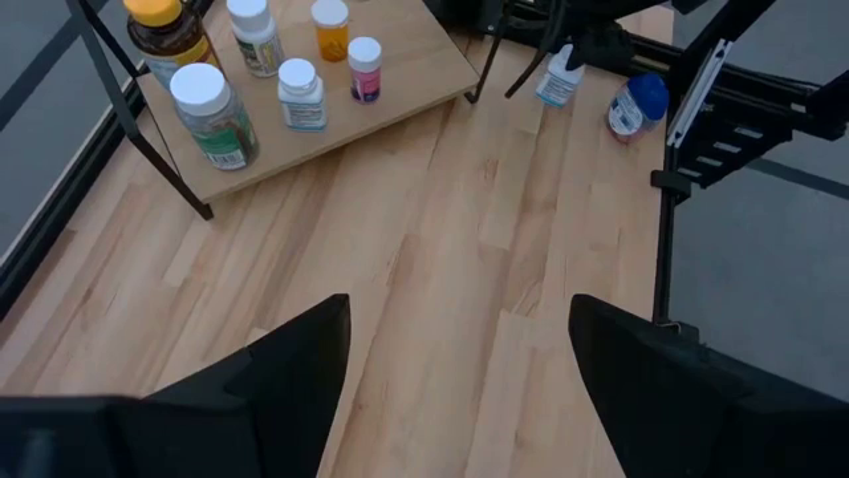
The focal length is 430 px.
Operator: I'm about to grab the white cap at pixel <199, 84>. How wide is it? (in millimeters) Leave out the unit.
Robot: 49
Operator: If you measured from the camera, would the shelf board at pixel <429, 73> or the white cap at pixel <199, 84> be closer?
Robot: white cap
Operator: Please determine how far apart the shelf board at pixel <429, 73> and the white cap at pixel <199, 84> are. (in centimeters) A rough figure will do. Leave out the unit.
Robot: 30
